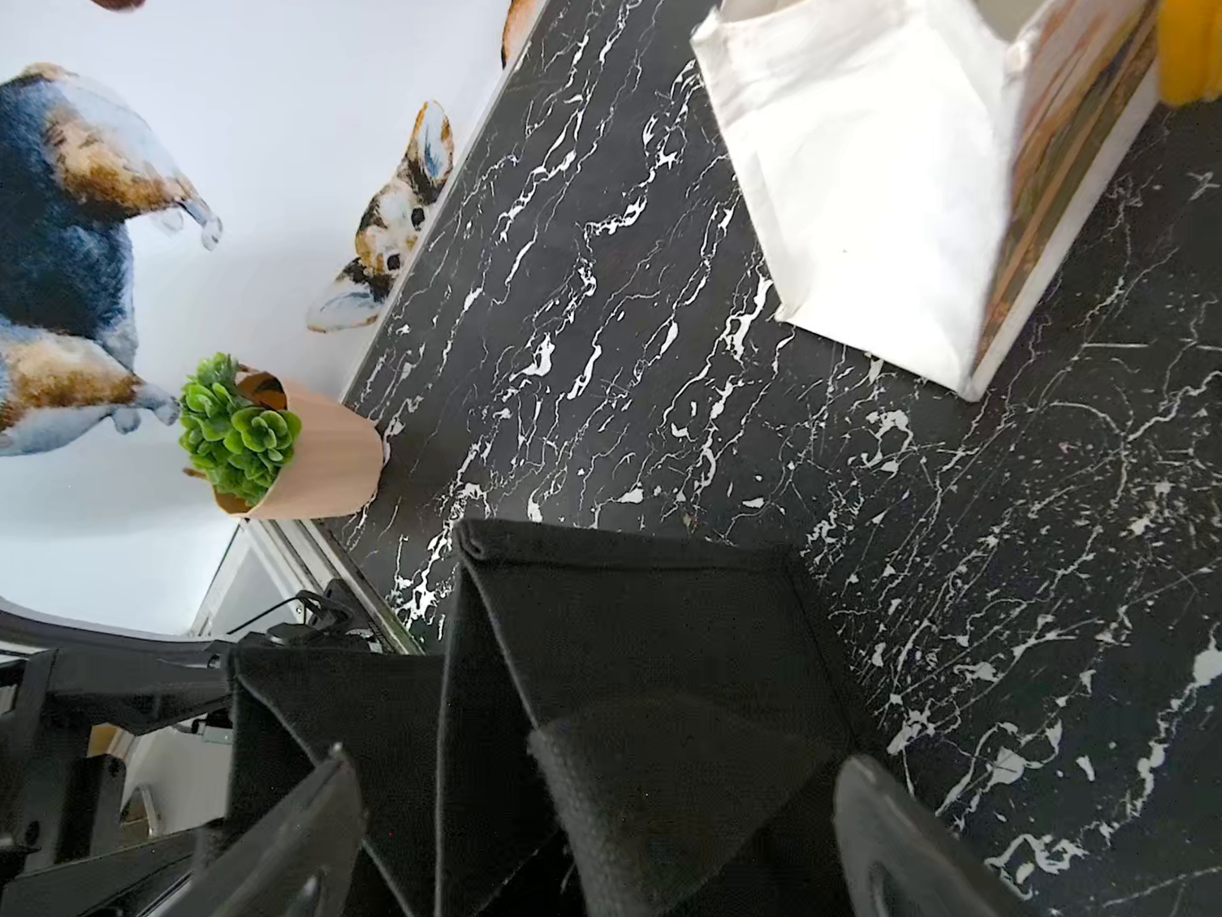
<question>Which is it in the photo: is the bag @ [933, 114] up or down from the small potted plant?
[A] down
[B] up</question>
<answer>B</answer>
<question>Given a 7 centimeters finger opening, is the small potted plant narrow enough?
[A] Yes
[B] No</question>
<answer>B</answer>
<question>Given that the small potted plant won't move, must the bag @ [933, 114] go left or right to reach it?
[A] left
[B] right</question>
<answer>A</answer>
